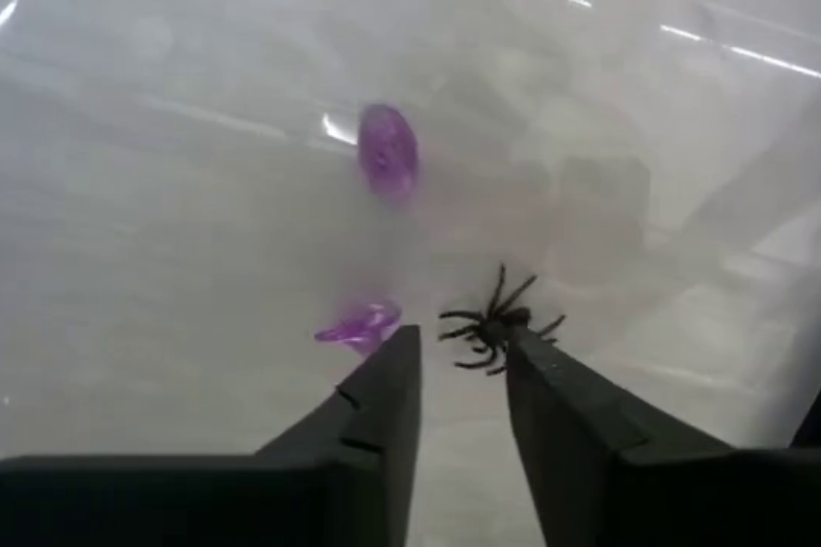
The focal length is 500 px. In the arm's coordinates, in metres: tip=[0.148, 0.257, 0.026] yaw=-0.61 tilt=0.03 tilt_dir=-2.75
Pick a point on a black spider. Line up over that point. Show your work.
Black spider: pixel (493, 325)
Spot straight below the gripper: (466, 283)
Error right in the image ~ 0.008 m
Error up in the image ~ -0.013 m
Image right, in the arm's axes = (cos(yaw), sin(yaw)) = (cos(-0.61), sin(-0.61)) = (0.820, -0.573)
Image up, in the arm's axes = (-sin(yaw), cos(yaw)) = (0.573, 0.820)
Move = error right * image right + error up * image up = 0.008 * (0.820, -0.573) + (-0.013) * (0.573, 0.820) = (-0.001, -0.015) m
Goal = tip + move = (0.148, 0.257) + (-0.001, -0.015) = (0.147, 0.242) m
Distance to move = sqrt((-0.001)**2 + (-0.015)**2) = 0.015 m
Lined up to begin with (within 0.02 m)? 0.015 < 0.02, so yes
